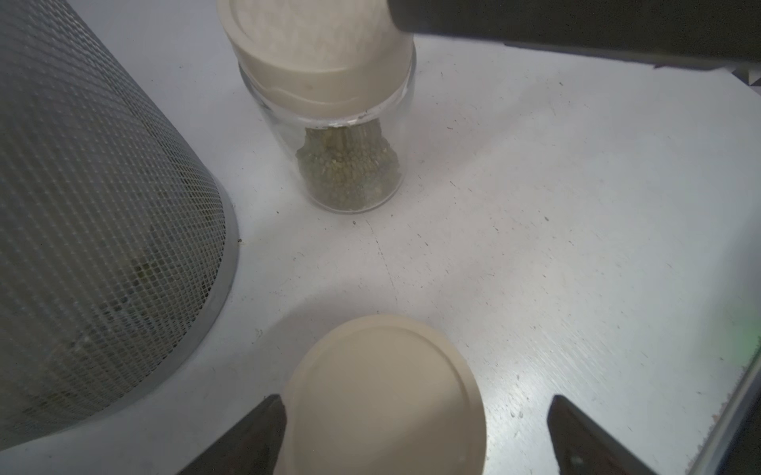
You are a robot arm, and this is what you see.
Tell the distance of the fingers tips to the lid @ (323, 55). Report lengths in mm. Tell me briefly.
=> About 123 mm.
